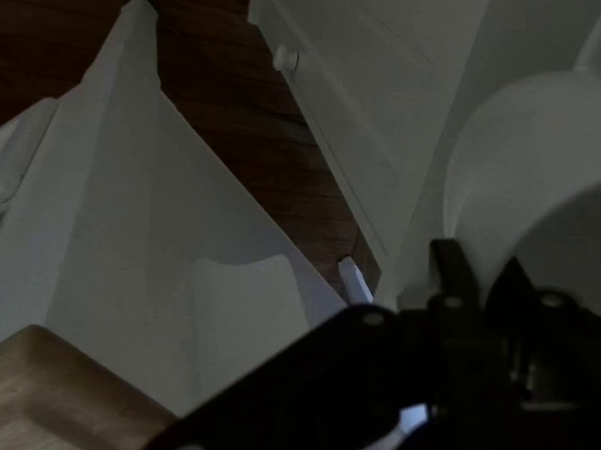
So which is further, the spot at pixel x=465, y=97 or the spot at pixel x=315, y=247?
The spot at pixel x=315, y=247.
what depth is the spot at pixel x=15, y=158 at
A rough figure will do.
51 cm.
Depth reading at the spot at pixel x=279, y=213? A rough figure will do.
126 cm.
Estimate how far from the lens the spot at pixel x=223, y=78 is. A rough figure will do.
108 cm.
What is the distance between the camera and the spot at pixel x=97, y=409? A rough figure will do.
22 cm.
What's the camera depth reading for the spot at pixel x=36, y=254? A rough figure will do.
33 cm.
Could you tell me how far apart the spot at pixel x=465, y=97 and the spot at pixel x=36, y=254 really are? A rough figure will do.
24 cm.
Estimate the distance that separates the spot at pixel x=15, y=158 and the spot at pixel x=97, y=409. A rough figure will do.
35 cm.
